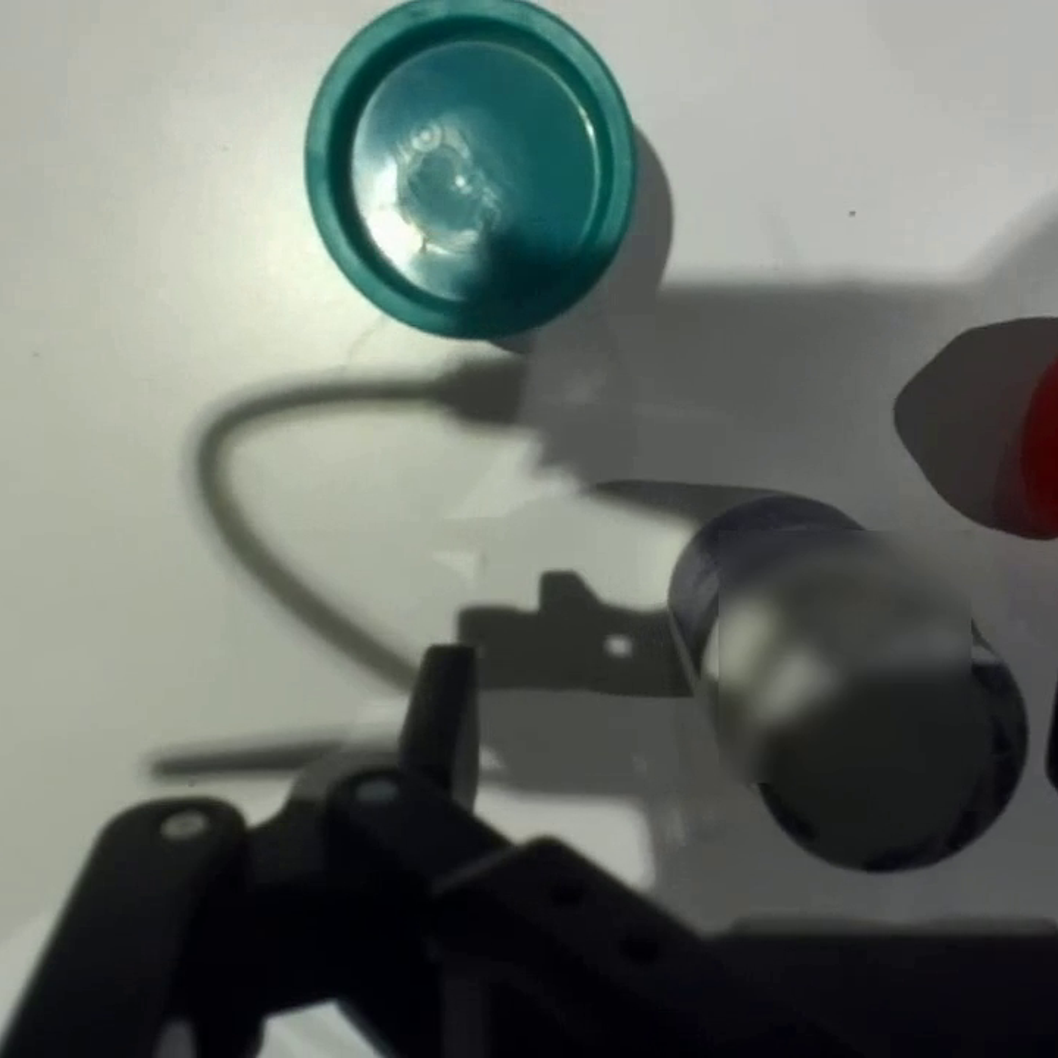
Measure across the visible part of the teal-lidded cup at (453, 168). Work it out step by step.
Physical size ≈ 5.0 cm
Opposite edges: (306, 168), (637, 168)
Size in the image = 637 - 306 = 331 px
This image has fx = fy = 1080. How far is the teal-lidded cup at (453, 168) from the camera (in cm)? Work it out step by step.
Distance from the camera = focal length × physical size / size in the image = 1080 × 5.0 / 331 = 16.3 cm
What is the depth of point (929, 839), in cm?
15.0
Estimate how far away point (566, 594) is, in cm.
23.5
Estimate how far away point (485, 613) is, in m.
0.235
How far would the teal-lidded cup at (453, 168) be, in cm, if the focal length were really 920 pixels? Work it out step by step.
Distance from the camera = focal length × physical size / size in the image = 920 × 5.0 / 331 = 13.9 cm
